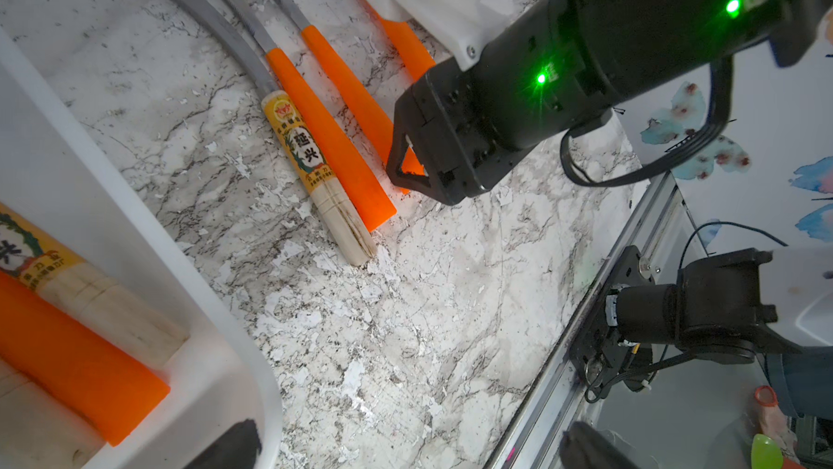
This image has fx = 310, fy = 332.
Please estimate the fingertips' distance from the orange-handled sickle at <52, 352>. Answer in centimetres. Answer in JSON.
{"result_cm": 17.1}

